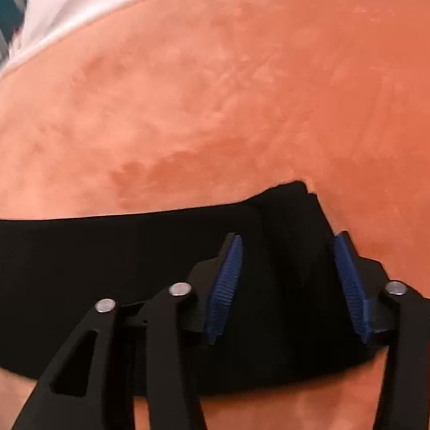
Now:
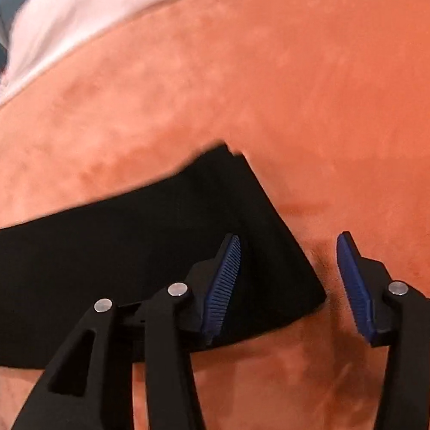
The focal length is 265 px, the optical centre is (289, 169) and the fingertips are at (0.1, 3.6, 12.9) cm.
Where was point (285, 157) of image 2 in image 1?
[336, 182]
